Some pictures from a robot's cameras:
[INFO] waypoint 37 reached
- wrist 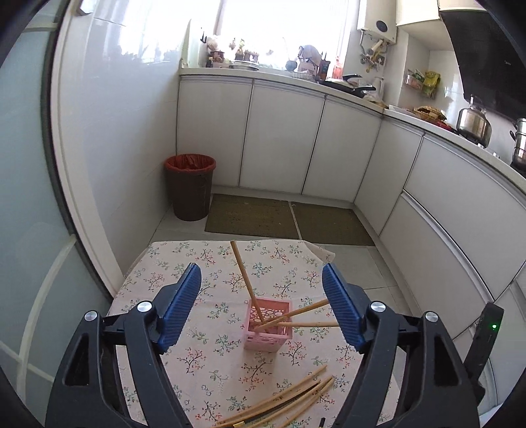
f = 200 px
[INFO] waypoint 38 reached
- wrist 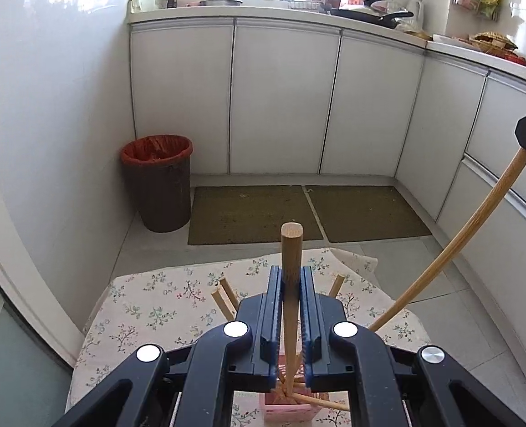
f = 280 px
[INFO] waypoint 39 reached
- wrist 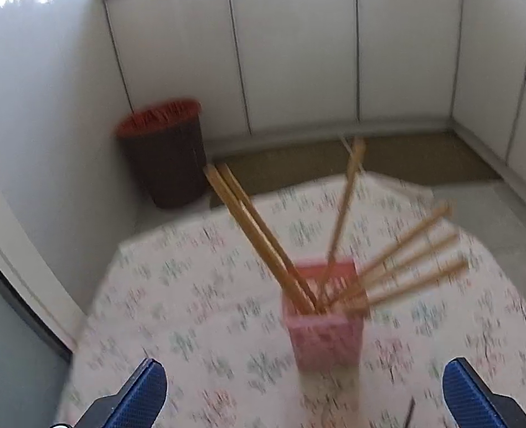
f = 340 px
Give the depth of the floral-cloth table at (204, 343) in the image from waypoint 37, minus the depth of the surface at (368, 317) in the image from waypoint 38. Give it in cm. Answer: -13.0cm
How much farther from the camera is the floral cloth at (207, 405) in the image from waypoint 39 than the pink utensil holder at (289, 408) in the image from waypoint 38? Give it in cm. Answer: 7.2cm
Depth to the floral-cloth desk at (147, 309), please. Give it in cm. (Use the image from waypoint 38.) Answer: Approximately 44.9cm
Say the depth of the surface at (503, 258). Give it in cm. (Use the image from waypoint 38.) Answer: Approximately 62.1cm
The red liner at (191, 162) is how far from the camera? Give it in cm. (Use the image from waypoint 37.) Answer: Approximately 103.8cm
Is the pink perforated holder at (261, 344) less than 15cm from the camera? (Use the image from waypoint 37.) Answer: No
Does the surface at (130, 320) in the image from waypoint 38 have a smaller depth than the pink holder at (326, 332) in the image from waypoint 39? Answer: No
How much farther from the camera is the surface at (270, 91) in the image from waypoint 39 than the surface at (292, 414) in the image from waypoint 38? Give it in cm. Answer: 86.2cm
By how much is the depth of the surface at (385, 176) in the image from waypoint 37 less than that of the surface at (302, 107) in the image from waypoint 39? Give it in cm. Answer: 19.1cm
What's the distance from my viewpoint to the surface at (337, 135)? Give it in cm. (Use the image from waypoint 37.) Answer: Approximately 106.7cm
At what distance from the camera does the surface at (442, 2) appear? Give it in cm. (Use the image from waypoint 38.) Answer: Approximately 96.0cm
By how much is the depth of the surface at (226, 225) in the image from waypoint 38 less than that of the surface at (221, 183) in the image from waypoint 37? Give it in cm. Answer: 16.5cm
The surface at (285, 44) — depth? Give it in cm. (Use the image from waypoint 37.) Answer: Approximately 120.5cm
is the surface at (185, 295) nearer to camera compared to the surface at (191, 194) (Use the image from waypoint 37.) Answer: Yes
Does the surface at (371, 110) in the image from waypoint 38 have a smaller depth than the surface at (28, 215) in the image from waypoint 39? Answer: No
